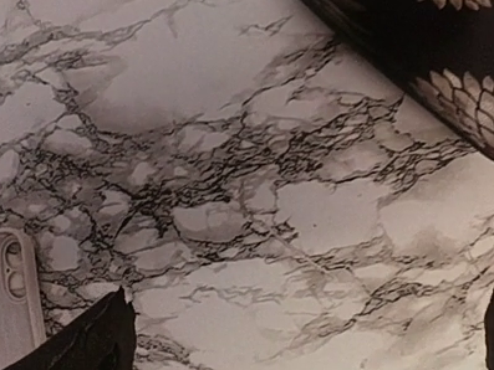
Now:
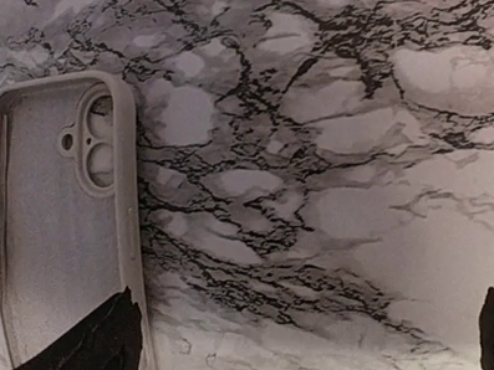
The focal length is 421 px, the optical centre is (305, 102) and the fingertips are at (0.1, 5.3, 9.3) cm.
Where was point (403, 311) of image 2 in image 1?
[199, 357]
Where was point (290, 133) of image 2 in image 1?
[121, 260]
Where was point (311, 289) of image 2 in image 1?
[144, 349]
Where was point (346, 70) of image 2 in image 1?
[147, 222]
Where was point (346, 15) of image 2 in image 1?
[145, 190]
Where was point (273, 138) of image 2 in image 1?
[112, 263]
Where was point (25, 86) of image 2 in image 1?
out of view
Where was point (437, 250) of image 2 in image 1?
[211, 320]
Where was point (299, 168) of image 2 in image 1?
[127, 279]
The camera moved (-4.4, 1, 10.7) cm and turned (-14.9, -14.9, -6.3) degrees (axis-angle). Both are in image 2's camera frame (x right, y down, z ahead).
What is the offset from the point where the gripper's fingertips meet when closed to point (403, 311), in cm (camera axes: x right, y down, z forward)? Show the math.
Match in image 1: (199, 357)
Lens distortion: too large to triangulate
Depth ≈ 11.9 cm
Right of the camera ≈ 3.1 cm
Down from the camera ≈ 6.6 cm
From the fingertips = (right, down, depth) - fingertips = (3.1, 6.6, 11.9) - (0.1, 5.3, 9.3) = (3.0, 1.3, 2.6) cm
Is that point where the fingertips would close? no
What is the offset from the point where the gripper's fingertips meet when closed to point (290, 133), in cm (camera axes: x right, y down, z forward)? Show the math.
Match in image 1: (121, 260)
Lens distortion: too large to triangulate
Depth ≈ 13.4 cm
Right of the camera = (x - centre x) × depth / focal length = (290 - 305) × 13.4 / 421 = -0.5 cm
Down from the camera = (y - centre y) × depth / focal length = (133 - 102) × 13.4 / 421 = 1.0 cm
From the fingertips = (right, down, depth) - fingertips = (-0.5, 1.0, 13.4) - (0.1, 5.3, 9.3) = (-0.6, -4.3, 4.1) cm
Is that point where the fingertips would close? no
